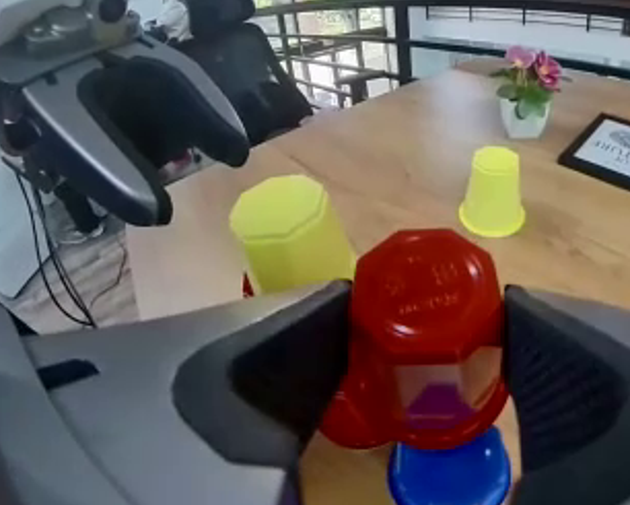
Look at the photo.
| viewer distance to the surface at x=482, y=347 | 9 cm. |
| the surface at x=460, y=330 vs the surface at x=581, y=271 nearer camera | The surface at x=460, y=330. |
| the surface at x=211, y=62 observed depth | 104 cm. |
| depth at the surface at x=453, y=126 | 46 cm. |
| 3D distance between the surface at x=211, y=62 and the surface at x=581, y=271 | 125 cm. |
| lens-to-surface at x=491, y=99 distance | 50 cm. |
